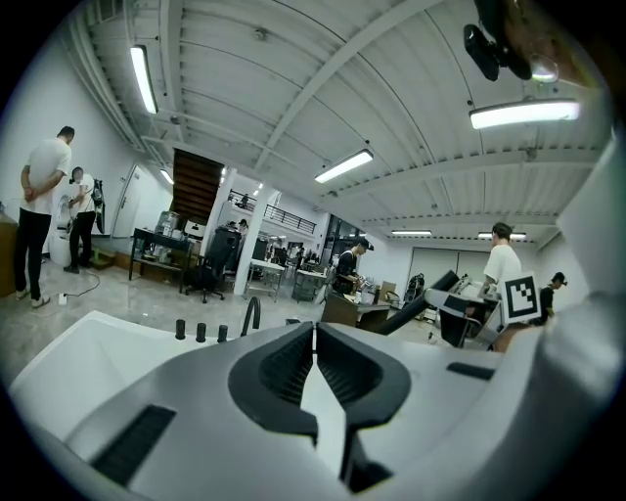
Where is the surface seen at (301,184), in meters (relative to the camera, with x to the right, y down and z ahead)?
(-0.255, -1.680, 3.581)

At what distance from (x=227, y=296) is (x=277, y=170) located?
2968 mm

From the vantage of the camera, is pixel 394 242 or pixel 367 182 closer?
pixel 367 182

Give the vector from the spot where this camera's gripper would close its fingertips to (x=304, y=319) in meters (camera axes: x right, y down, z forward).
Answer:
(-0.141, 1.252, 2.525)

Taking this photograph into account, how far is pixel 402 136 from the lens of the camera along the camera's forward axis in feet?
4.874

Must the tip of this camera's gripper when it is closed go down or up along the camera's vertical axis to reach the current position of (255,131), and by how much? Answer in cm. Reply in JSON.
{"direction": "up", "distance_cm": 206.4}

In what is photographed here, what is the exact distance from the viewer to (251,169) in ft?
9.487

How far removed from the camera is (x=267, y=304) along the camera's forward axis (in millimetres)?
2877

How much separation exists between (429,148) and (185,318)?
391.2 centimetres

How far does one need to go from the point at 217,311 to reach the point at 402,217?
16.048ft

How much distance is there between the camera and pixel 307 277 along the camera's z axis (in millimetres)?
3723

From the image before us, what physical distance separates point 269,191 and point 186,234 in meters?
2.337

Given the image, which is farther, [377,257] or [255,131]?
[377,257]

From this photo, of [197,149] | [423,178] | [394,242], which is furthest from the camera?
[394,242]

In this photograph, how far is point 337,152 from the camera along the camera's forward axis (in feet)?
7.162

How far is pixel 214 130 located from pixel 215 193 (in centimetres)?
186.2

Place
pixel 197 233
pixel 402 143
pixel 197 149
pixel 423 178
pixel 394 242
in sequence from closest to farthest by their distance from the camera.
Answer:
pixel 402 143 → pixel 423 178 → pixel 197 149 → pixel 197 233 → pixel 394 242

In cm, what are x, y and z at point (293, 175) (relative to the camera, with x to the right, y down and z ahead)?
(-42.2, -176.8, 327.1)

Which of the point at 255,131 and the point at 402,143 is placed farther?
the point at 255,131

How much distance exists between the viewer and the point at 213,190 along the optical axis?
11.095 ft

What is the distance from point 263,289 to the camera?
3055 millimetres

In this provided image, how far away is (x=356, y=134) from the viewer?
1713 mm

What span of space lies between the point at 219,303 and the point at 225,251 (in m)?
0.893

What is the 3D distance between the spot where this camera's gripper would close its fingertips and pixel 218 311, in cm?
246.2

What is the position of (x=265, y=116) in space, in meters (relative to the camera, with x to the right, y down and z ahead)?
(-0.679, -1.966, 1.689)

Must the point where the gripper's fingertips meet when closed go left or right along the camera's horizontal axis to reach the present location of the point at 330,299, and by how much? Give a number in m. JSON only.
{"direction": "right", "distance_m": 0.212}

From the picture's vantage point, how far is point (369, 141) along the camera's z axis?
176.7cm
